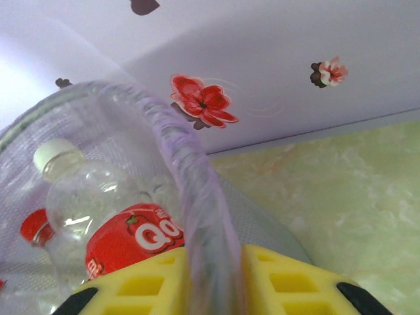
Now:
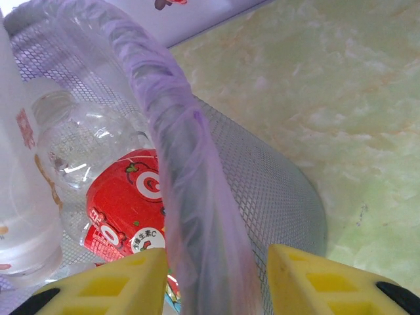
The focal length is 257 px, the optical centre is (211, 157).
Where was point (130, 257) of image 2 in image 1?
on the gripper
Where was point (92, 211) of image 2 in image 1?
moved
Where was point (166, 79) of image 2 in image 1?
moved
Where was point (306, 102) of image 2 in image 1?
[353, 262]
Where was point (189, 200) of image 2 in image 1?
moved
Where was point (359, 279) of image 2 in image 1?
on the gripper
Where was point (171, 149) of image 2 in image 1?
moved
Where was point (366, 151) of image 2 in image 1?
out of view
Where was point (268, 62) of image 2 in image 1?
[308, 203]
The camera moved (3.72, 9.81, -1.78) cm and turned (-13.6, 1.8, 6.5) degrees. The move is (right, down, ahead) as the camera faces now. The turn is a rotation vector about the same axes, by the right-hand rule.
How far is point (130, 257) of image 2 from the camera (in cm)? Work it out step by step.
In image 1: it moves with the camera, so can't triangulate
Depth by eye ≈ 8.1 cm
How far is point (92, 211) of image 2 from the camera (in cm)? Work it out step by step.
In image 1: it moved, so can't triangulate
Depth by eye ≈ 14.1 cm
